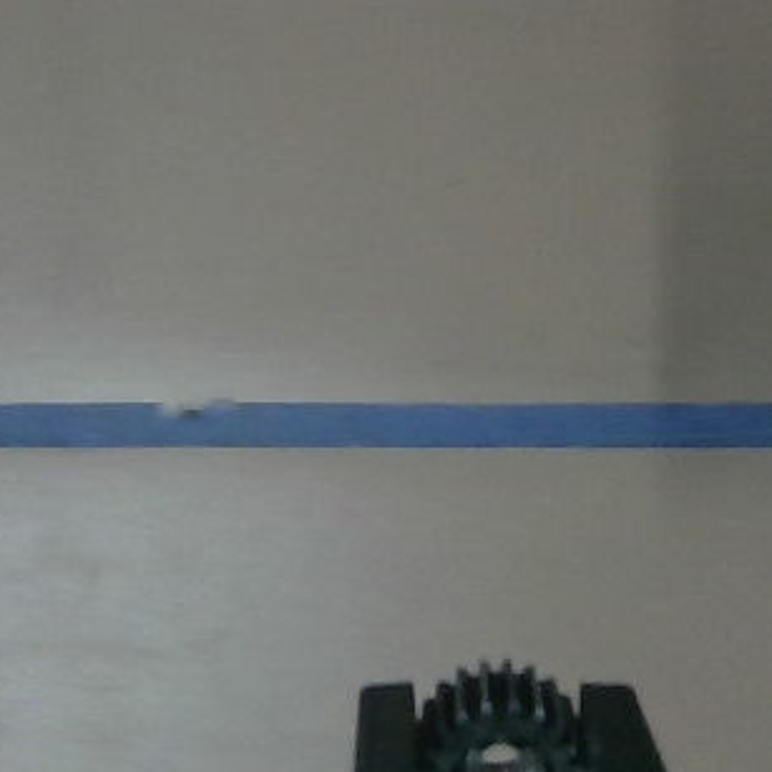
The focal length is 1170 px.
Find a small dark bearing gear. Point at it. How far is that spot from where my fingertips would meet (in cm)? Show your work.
Where the fingertips would meet: at (495, 758), depth: about 16.0 cm
Small dark bearing gear: at (496, 740), depth: about 14.2 cm
Ahead = object depth - fingertip depth = 14.2 - 16.0 = -1.8 cm
Right of the fingertips: about -0.1 cm
Down from the fingertips: about -0.9 cm
Total distance = sqrt(ahead^2 + right^2 + down^2) = sqrt((-1.8)^2 + (-0.1)^2 + (-0.9)^2) = 2.0 cm
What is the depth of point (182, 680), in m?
0.267
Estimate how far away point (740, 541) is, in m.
0.257
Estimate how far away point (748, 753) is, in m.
0.261
